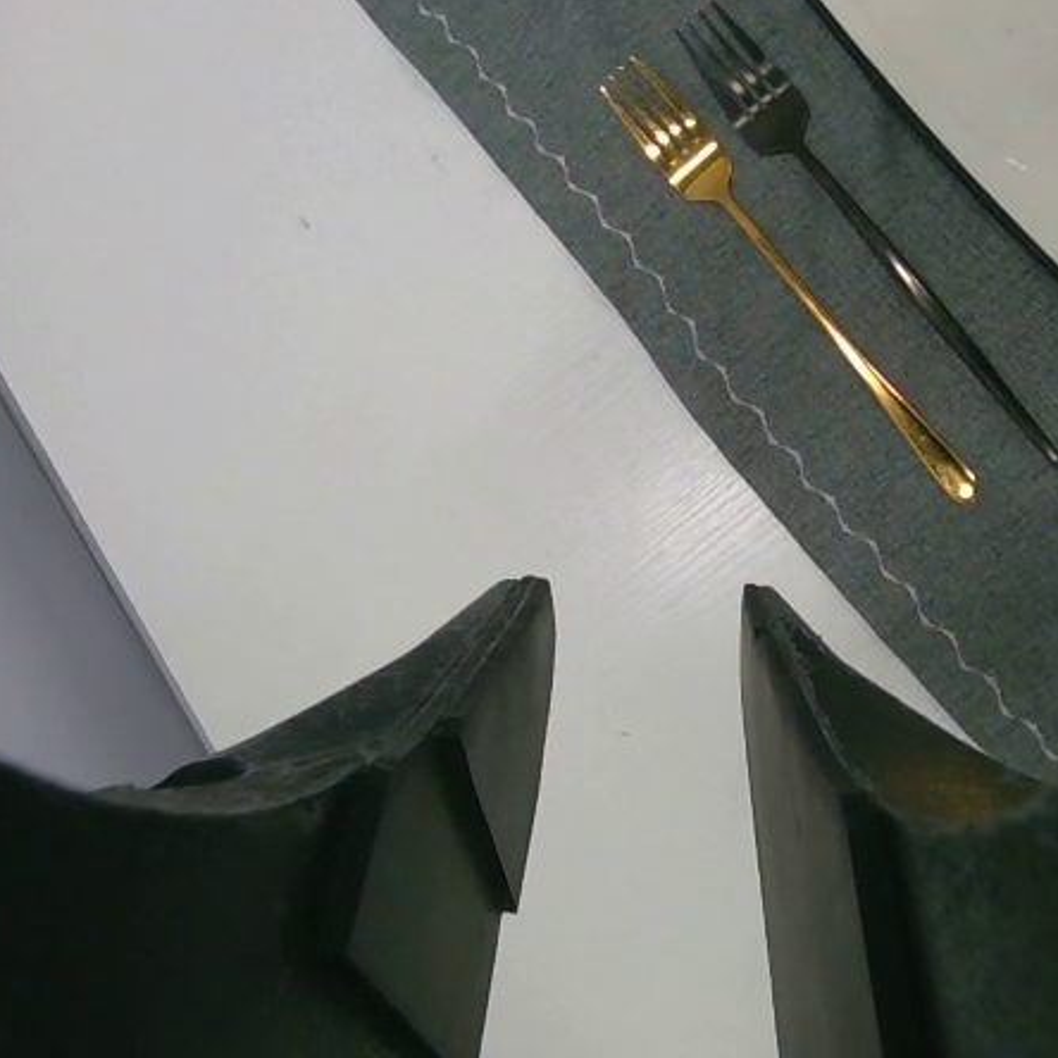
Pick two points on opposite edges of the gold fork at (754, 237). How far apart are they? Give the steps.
Actual size ≈ 21.7 cm
Opposite edges: (617, 69), (970, 501)
Size in pixels = √((970 − 617)² + (501 − 69)²) = 558 px
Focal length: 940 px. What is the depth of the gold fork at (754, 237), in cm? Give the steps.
Depth = focal length × actual size ÷ size in pixels = 940 × 21.7 ÷ 558 = 36.6 cm
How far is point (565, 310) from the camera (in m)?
0.391
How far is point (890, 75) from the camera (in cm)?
33.7
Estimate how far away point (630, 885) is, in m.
0.393
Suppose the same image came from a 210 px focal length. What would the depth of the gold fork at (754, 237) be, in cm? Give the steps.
Depth = focal length × actual size ÷ size in pixels = 210 × 21.7 ÷ 558 = 8.2 cm
